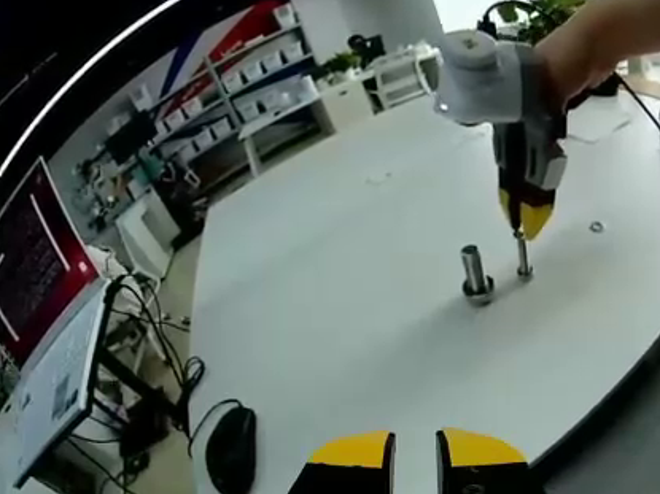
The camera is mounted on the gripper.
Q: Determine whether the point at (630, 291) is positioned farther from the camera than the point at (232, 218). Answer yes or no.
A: No
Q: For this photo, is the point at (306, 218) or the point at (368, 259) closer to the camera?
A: The point at (368, 259)
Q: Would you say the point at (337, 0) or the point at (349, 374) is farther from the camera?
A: The point at (337, 0)
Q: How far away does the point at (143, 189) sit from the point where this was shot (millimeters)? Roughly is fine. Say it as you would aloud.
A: Three thousand eight hundred nine millimetres
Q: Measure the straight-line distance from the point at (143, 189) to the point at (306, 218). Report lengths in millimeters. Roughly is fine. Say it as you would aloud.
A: Three thousand nine hundred fifty-five millimetres
